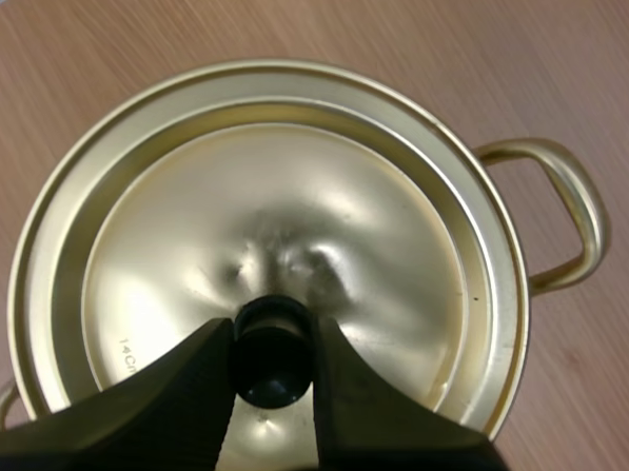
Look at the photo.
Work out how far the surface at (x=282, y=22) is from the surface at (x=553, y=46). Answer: My estimate is 143 mm.
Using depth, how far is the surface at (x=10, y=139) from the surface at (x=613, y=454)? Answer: It comes to 365 mm.
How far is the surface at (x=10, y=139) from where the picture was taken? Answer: The camera is 228 mm from the surface at (x=10, y=139).
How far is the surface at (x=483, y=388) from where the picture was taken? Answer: 141 mm from the camera.
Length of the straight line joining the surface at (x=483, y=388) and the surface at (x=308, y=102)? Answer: That's roughly 116 mm.
